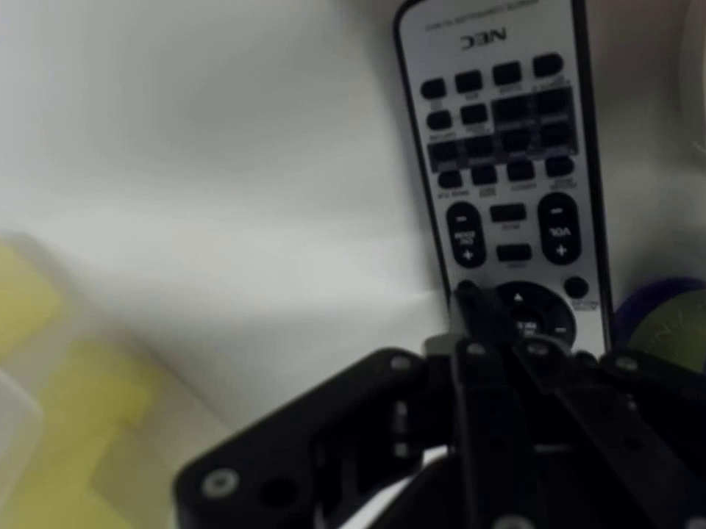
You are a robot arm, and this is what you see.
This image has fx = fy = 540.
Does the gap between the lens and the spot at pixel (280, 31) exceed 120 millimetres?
yes
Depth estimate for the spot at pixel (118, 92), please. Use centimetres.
16 centimetres
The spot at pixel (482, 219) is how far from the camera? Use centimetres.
16 centimetres
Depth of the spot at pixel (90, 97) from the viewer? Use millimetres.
160 millimetres
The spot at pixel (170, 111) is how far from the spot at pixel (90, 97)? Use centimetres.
2 centimetres
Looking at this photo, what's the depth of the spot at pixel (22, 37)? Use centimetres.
15 centimetres
